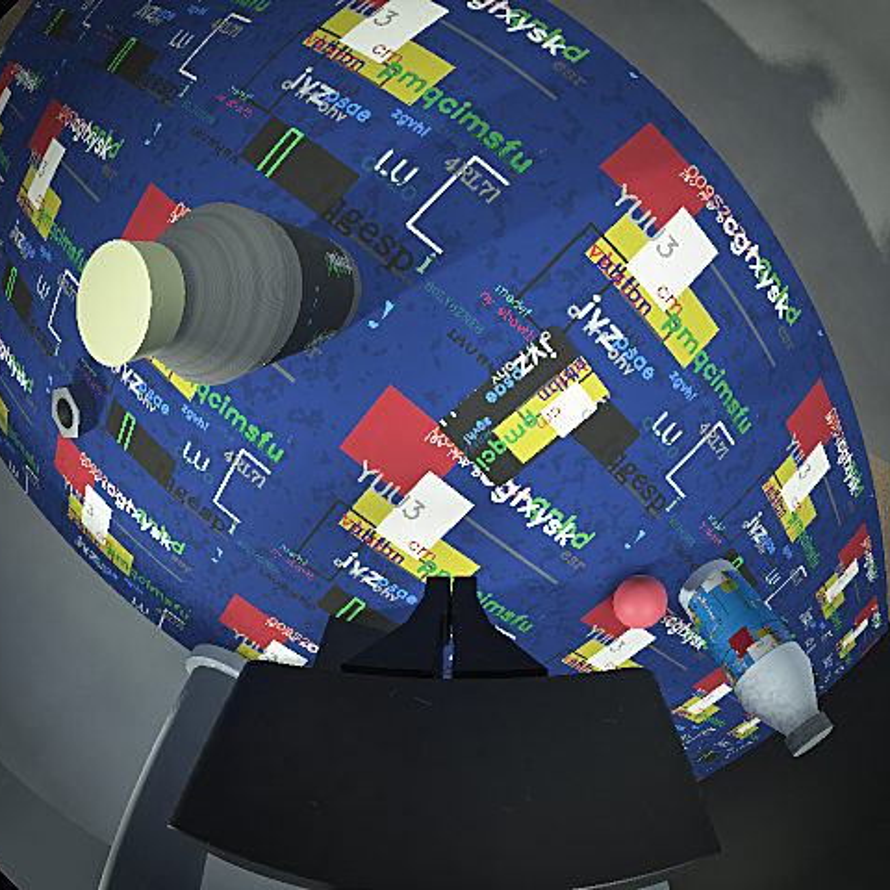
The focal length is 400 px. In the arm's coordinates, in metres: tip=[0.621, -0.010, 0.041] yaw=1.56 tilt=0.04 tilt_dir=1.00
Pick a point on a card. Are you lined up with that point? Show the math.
Card: pixel (525, 406)
Going straight down, the gripper lands at: (453, 491)
Offset right in the image ≈ 0.040 m
Offset up in the image ≈ 0.051 m
Image right, in the arm's axes = (cos(yaw), sin(yaw)) = (cos(1.56), sin(1.56)) = (0.011, 1.000)
Image up, in the arm's axes = (-sin(yaw), cos(yaw)) = (-1.000, 0.011)
Move = offset right * image right + offset up * image up = 0.040 * (0.011, 1.000) + 0.051 * (-1.000, 0.011) = (-0.051, 0.041) m
Goal = tip + move = (0.621, -0.010) + (-0.051, 0.041) = (0.570, 0.031) m
Length of the move = sqrt((-0.051)^2 + 0.041^2) = 0.065 m
Lined up (within 0.02 m)? 0.065 >= 0.02, so no
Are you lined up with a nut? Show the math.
Nut: pixel (80, 405)
Going straight down, the gripper lands at: (453, 491)
Offset right in the image ≈ -0.273 m
Offset up in the image ≈ 0.074 m
Image right, in the arm's axes = (cos(yaw), sin(yaw)) = (cos(1.56), sin(1.56)) = (0.011, 1.000)
Image up, in the arm's axes = (-sin(yaw), cos(yaw)) = (-1.000, 0.011)
Move = offset right * image right + offset up * image up = -0.273 * (0.011, 1.000) + 0.074 * (-1.000, 0.011) = (-0.077, -0.272) m
Goal = tip + move = (0.621, -0.010) + (-0.077, -0.272) = (0.544, -0.282) m
Length of the move = sqrt((-0.077)^2 + (-0.272)^2) = 0.283 m
Lined up (within 0.02 m)? 0.283 >= 0.02, so no
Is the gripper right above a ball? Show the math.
Ball: pixel (640, 601)
Going straight down, the gripper lands at: (453, 491)
Offset right in the image ≈ 0.121 m
Offset up in the image ≈ -0.073 m
Image right, in the arm's axes = (cos(yaw), sin(yaw)) = (cos(1.56), sin(1.56)) = (0.011, 1.000)
Image up, in the arm's axes = (-sin(yaw), cos(yaw)) = (-1.000, 0.011)
Move = offset right * image right + offset up * image up = 0.121 * (0.011, 1.000) + (-0.073) * (-1.000, 0.011) = (0.074, 0.120) m
Goal = tip + move = (0.621, -0.010) + (0.074, 0.120) = (0.695, 0.110) m
Length of the move = sqrt(0.074^2 + 0.120^2) = 0.141 m
Lined up (within 0.02 m)? 0.141 >= 0.02, so no
